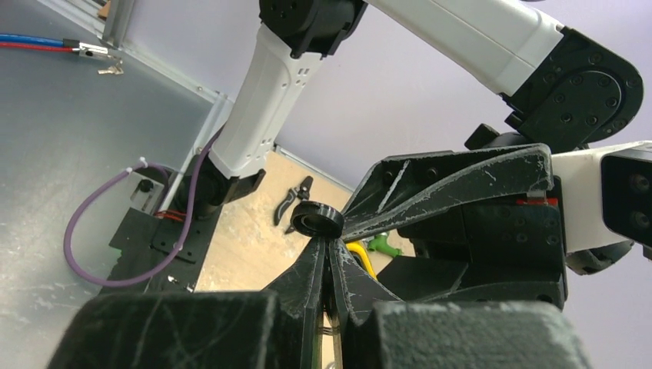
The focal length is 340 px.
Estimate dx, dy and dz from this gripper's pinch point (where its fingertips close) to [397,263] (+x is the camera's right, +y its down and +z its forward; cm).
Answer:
(4.5, 2.4, 7.6)

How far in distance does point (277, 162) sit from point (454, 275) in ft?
1.94

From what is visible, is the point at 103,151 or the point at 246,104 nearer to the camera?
the point at 246,104

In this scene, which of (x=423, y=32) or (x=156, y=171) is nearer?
(x=423, y=32)

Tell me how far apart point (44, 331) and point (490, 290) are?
1.467ft

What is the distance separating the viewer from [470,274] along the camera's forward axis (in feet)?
0.64

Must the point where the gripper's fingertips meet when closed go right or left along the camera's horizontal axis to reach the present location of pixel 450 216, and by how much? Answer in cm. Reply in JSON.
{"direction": "right", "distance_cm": 7.5}

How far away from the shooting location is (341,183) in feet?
2.85

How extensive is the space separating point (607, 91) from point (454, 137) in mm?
600

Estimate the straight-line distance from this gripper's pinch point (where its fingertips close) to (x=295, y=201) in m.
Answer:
0.57

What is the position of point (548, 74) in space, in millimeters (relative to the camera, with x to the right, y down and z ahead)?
(142, -75, 217)

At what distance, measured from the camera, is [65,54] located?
1.798 feet

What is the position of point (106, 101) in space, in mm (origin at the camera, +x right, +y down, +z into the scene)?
(-376, -146, 551)

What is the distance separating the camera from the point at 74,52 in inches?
21.62

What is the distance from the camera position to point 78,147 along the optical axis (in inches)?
19.02

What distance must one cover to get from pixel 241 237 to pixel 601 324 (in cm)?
74.6

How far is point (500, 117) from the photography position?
2.442 ft

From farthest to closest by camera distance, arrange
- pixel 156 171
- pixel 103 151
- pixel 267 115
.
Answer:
pixel 156 171, pixel 103 151, pixel 267 115

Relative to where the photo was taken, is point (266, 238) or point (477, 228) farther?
point (266, 238)

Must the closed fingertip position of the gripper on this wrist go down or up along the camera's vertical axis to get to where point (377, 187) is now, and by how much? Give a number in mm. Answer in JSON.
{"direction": "up", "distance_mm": 27}

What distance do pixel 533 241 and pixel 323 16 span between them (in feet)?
0.85

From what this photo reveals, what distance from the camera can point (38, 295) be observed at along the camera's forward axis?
370 millimetres

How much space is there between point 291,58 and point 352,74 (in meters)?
0.37

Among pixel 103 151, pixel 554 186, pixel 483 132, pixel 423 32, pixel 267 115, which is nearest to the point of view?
pixel 554 186

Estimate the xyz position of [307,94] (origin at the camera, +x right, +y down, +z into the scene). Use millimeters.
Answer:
(-54, -203, 720)

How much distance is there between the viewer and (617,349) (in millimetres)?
646

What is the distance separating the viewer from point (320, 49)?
1.178ft
